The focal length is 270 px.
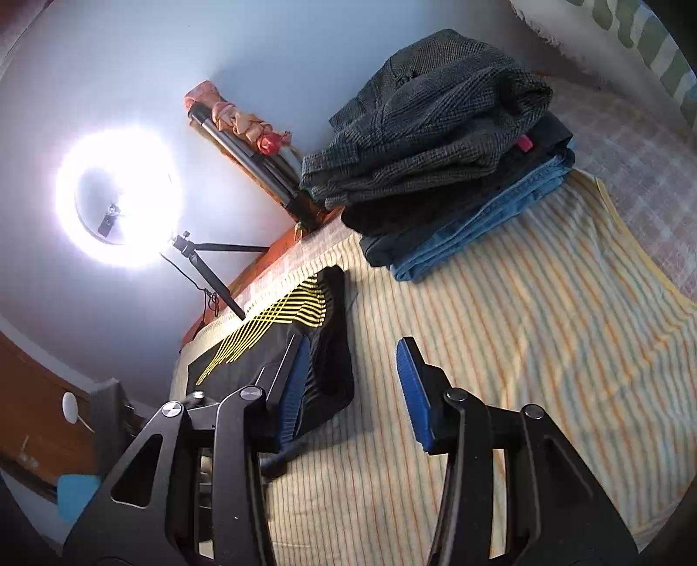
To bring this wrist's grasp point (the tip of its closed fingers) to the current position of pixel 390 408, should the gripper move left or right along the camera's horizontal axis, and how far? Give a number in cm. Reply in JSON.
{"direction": "right", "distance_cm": 3.3}

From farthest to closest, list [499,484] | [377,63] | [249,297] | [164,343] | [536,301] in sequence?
1. [164,343]
2. [249,297]
3. [377,63]
4. [536,301]
5. [499,484]

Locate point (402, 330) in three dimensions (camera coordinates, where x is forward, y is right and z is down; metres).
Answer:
(0.237, 0.048, 0.049)

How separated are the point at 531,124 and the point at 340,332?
257mm

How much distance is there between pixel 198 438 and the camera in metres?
0.06

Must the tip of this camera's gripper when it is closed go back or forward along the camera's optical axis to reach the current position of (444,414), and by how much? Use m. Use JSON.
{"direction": "back", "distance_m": 0.058}

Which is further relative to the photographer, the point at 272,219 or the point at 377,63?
the point at 272,219

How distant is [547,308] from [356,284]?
206mm

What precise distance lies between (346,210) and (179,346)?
855 millimetres

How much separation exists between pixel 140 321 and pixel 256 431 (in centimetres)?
89.0

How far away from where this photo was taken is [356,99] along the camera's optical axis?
0.30m

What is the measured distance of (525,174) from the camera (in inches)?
7.25

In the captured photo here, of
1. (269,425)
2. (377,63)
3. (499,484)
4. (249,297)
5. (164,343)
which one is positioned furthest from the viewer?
(164,343)

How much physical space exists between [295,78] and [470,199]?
33.6cm

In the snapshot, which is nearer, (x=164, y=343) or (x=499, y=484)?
(x=499, y=484)

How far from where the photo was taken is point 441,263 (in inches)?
9.58

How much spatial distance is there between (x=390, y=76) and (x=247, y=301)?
0.44 meters

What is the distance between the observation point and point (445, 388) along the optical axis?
82 mm

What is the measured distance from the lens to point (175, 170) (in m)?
0.39

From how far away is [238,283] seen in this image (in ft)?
1.89

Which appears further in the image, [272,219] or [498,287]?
[272,219]

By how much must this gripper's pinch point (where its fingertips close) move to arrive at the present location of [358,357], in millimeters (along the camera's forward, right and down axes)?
(126, 8, 42)

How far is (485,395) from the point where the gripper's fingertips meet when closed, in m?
0.11

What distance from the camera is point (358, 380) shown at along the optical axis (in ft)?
0.79

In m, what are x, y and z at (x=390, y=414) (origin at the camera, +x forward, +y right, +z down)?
(0.200, 0.034, 0.114)

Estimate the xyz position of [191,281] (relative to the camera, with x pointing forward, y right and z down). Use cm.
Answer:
(58.9, -39.6, 1.1)

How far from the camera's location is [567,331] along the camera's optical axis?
138 mm
